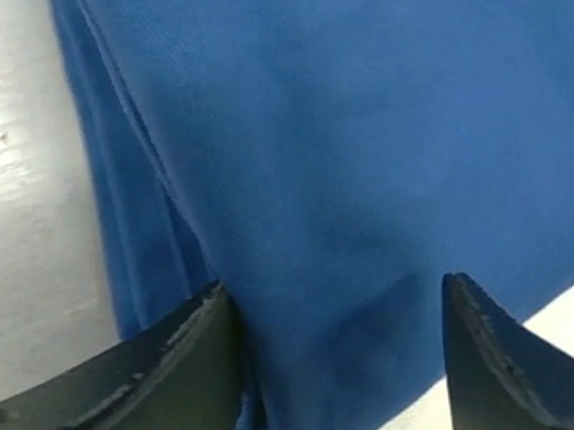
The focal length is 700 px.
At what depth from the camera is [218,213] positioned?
0.16m

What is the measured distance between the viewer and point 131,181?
0.574ft

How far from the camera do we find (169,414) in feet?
0.30

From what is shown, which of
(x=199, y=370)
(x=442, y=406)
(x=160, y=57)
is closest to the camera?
(x=199, y=370)

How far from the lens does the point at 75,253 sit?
19.6 centimetres

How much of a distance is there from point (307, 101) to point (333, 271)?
0.04m

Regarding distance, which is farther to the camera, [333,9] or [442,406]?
[442,406]

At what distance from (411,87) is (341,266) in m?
0.05

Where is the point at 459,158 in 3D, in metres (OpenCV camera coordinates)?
(0.047, -0.015, 0.185)

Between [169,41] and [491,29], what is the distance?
0.09 metres

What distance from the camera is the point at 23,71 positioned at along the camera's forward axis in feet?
0.62

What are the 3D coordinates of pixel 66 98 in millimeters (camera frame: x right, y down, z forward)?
(-59, -31, 194)

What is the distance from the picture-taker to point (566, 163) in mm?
204

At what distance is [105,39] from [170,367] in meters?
0.09

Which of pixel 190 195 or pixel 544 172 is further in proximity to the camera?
pixel 544 172

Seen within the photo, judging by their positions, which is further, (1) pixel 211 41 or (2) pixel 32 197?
(2) pixel 32 197

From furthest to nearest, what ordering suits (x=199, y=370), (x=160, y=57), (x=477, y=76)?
(x=477, y=76) → (x=160, y=57) → (x=199, y=370)

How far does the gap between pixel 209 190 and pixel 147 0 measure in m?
0.04

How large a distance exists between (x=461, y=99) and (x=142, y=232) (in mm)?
90

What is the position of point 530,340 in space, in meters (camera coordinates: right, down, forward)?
(0.036, 0.018, 0.099)

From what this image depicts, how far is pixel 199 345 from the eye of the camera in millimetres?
108

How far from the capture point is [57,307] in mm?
194

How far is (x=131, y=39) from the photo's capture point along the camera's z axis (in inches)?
5.96
